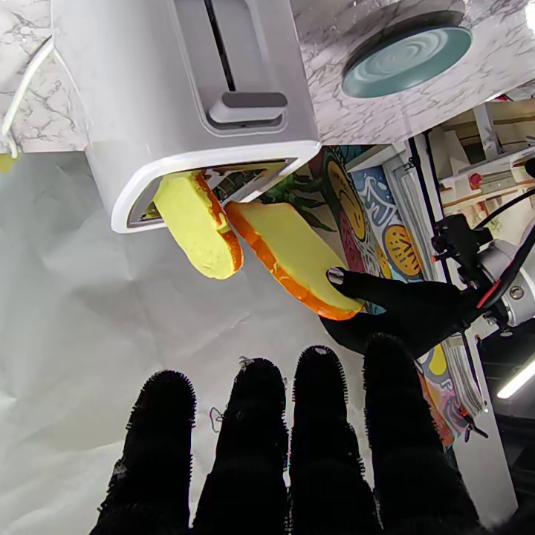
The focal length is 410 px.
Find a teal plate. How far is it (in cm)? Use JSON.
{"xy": [406, 50], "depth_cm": 54.1}
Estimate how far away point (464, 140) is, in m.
2.788
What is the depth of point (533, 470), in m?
3.348
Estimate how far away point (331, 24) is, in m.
0.449
